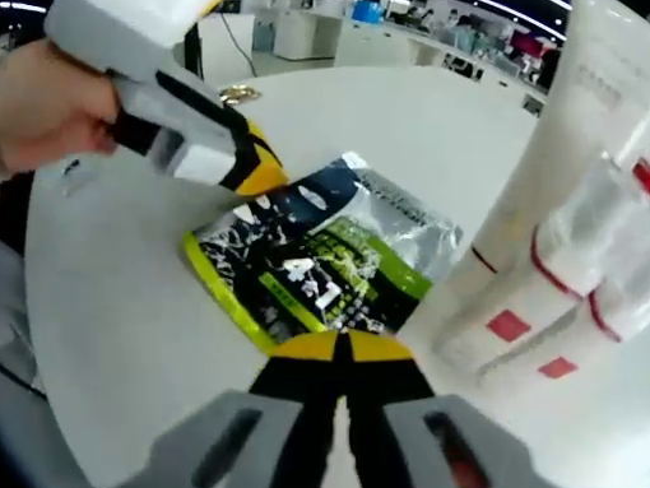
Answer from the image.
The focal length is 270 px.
Query: Is the camera more than 6000 mm away from the spot at (x=495, y=19)?
Result: No
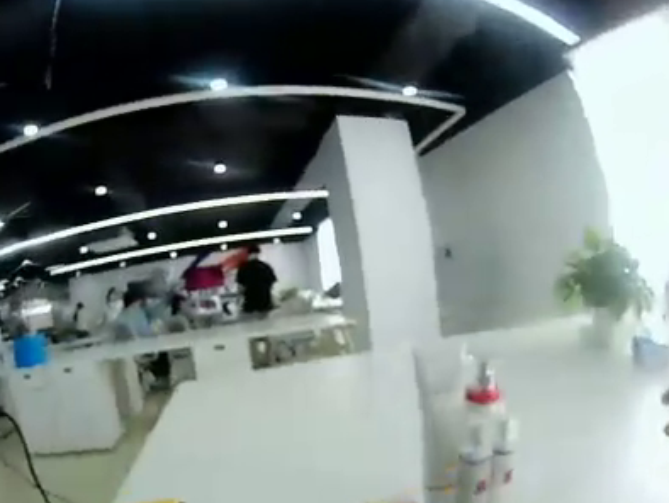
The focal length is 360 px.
Query: Is the camera more than 5000 mm away from the spot at (x=376, y=136)?
Result: No
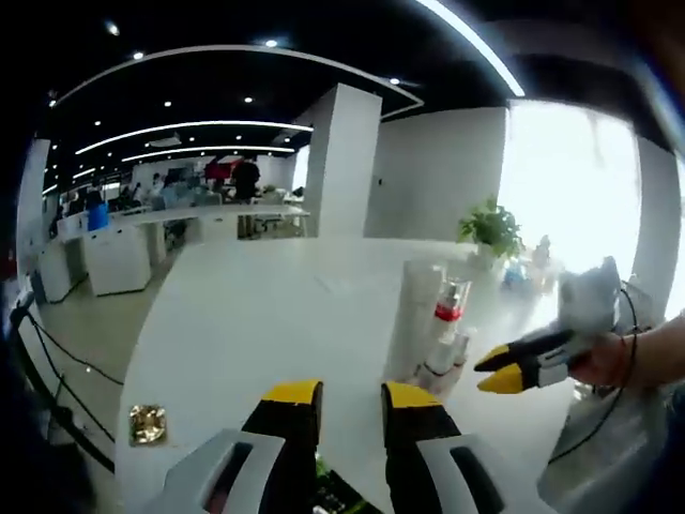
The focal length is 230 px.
Query: Is the camera more than 6000 mm away from the spot at (x=353, y=217)?
Result: No
